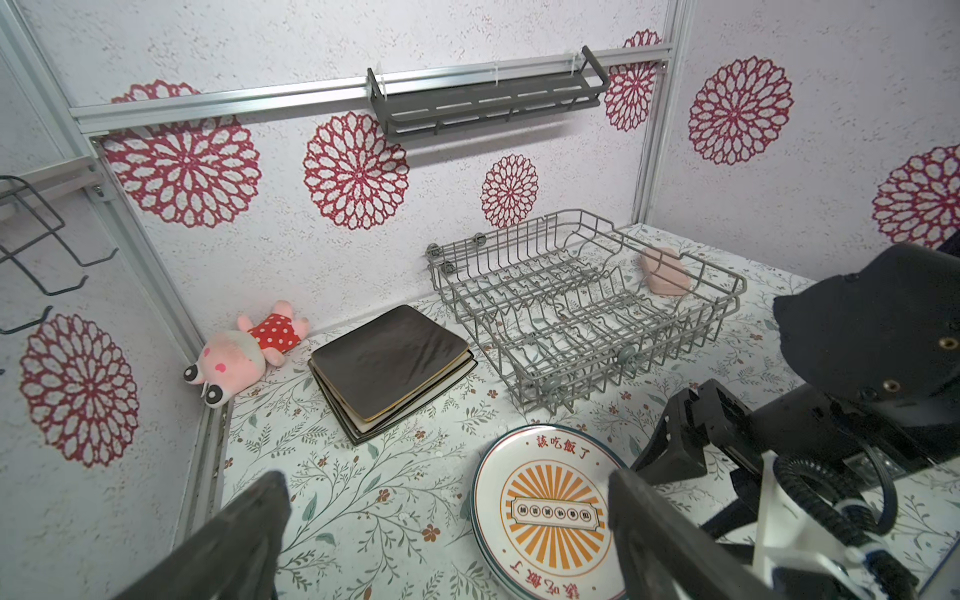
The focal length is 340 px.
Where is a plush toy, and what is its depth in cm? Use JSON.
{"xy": [228, 367], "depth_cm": 56.4}
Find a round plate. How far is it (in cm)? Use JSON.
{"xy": [538, 496], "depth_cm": 38.1}
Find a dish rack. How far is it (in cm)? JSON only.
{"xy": [541, 284], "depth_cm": 77.7}
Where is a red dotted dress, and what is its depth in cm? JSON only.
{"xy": [275, 334], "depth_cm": 63.8}
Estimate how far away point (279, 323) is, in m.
0.65
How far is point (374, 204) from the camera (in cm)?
70.9
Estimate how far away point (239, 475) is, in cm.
46.4
